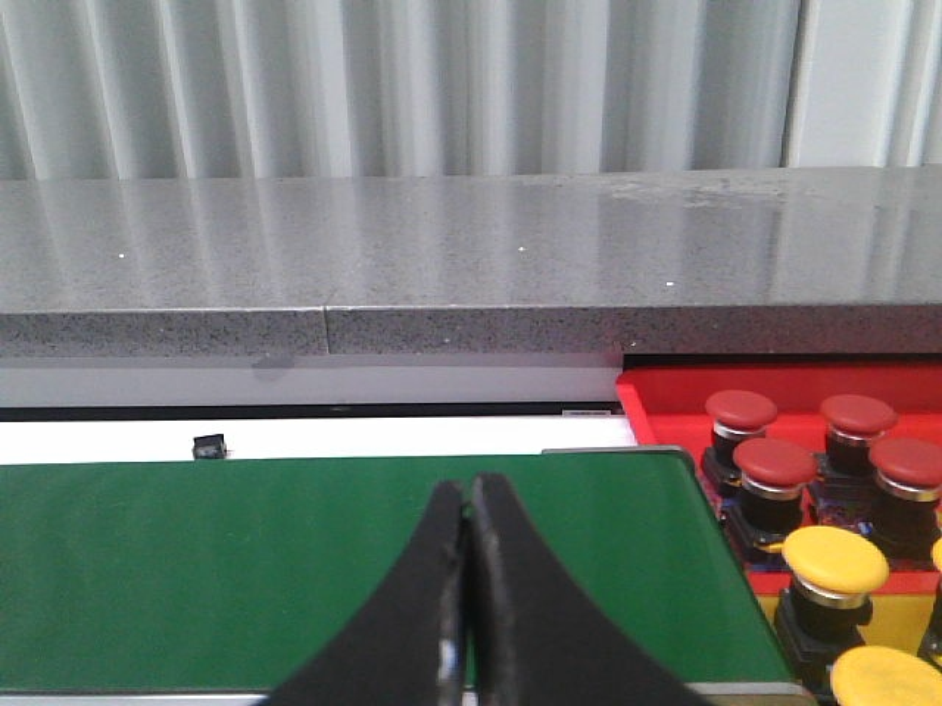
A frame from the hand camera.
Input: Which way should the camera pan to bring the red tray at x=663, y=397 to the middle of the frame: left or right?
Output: right
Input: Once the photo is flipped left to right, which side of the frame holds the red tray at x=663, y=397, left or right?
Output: left
